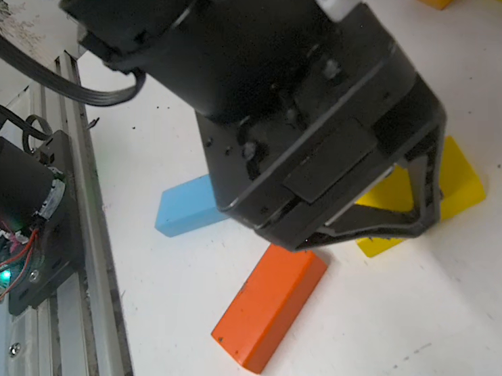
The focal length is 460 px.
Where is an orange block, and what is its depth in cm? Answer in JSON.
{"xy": [255, 324], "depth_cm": 21.9}
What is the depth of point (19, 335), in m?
0.340
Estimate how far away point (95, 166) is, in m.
0.427
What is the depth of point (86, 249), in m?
0.352
